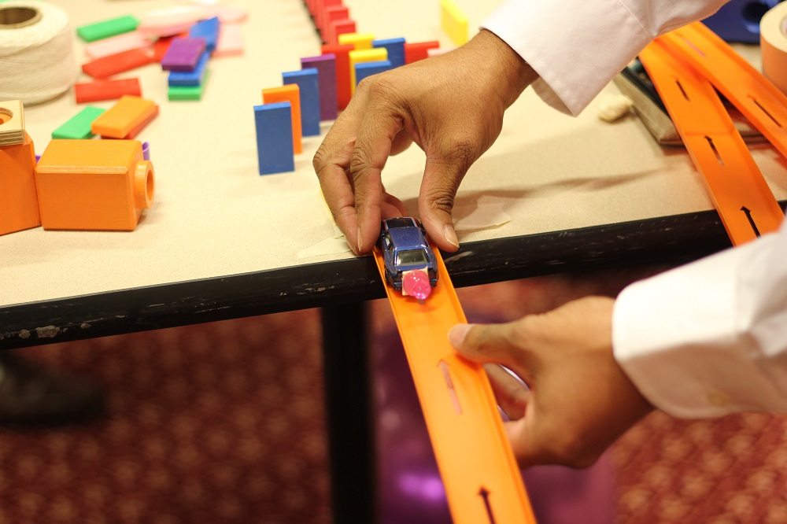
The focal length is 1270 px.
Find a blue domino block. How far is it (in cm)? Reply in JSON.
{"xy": [274, 138], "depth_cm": 80.0}
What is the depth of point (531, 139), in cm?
85.0
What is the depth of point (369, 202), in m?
0.735
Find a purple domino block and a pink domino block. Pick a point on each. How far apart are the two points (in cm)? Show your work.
Purple domino block: at (325, 83), depth: about 85.3 cm
Pink domino block: at (116, 45), depth: about 92.9 cm
Offset across the image: about 16.2 cm
Depth offset = 92.9 - 85.3 = 7.6 cm
Total distance = sqrt(offset across the image^2 + depth offset^2) = sqrt(16.2^2 + 7.6^2) = 17.9 cm
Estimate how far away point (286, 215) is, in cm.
77.6
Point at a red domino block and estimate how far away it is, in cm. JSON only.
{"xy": [118, 63], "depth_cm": 90.6}
